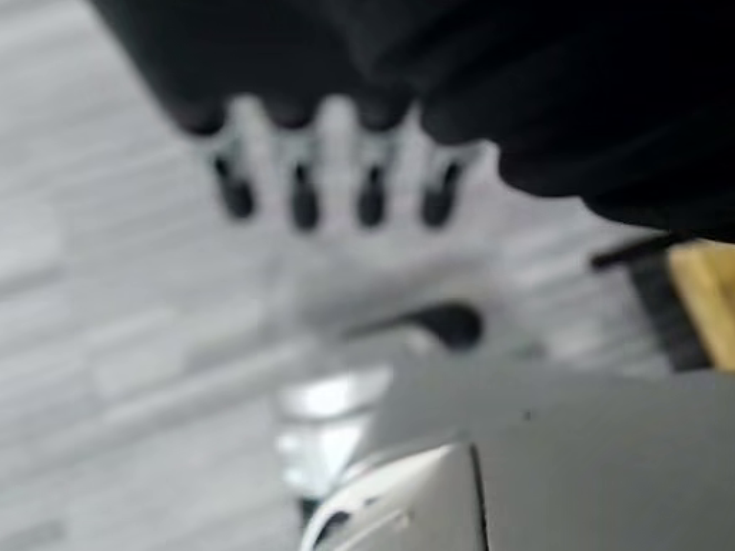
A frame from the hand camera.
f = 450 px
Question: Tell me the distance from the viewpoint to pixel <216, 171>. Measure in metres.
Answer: 0.139 m.

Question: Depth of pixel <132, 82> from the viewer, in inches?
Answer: 21.9 in.

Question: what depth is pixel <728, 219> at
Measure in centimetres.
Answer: 11.2 cm.

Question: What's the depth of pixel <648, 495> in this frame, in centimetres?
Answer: 11.0 cm.

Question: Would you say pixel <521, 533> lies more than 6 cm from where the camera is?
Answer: Yes.

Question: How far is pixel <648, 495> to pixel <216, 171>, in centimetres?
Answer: 14.7 cm.

